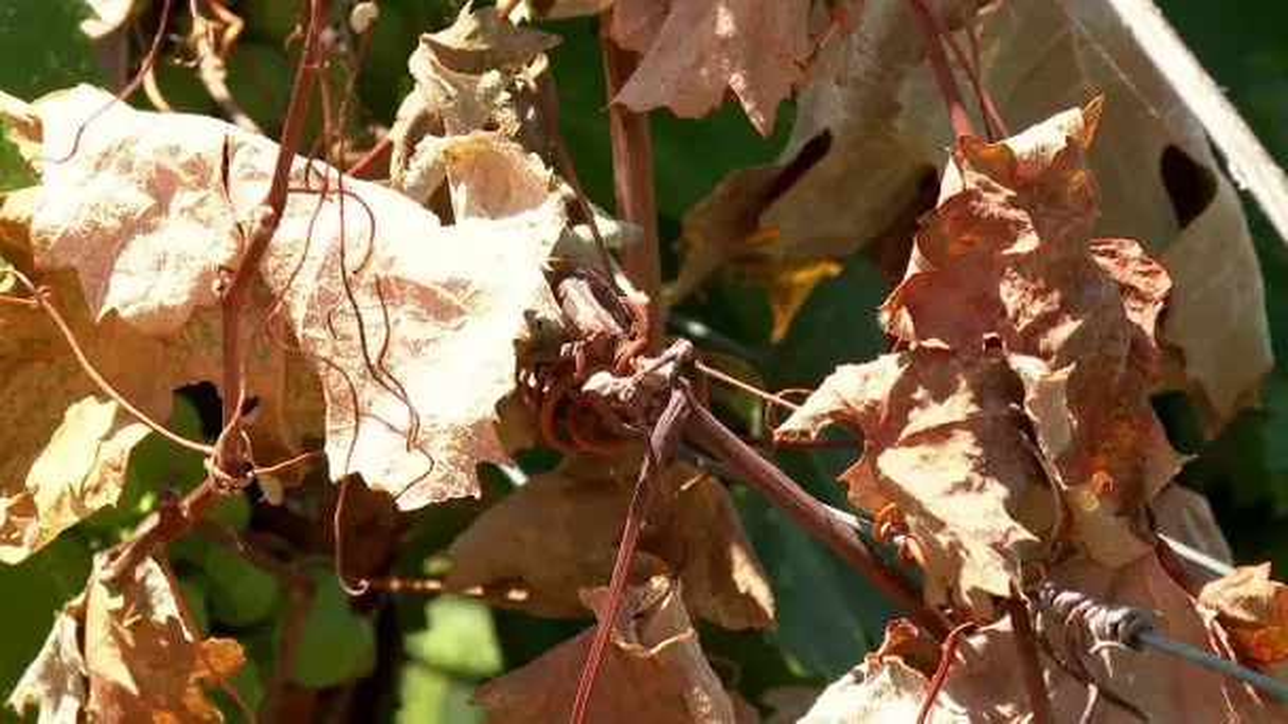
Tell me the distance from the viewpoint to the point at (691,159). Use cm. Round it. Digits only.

71

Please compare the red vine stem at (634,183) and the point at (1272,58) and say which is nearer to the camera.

red vine stem at (634,183)

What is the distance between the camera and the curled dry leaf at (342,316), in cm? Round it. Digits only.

54

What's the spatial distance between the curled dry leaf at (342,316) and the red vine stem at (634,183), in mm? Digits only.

90

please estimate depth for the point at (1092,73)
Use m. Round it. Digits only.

0.65

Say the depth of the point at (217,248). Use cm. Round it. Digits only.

55

